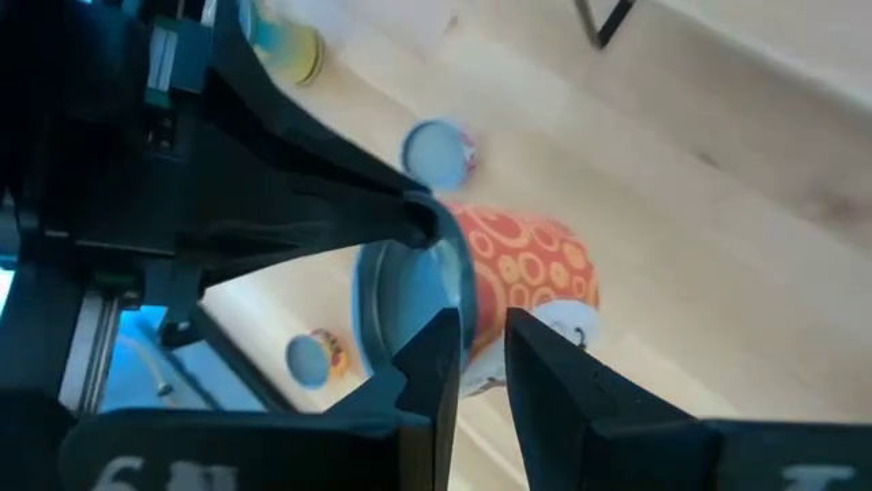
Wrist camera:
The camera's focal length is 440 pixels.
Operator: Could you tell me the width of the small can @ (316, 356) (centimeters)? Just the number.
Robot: 7.1
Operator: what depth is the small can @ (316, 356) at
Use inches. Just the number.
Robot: 19.2
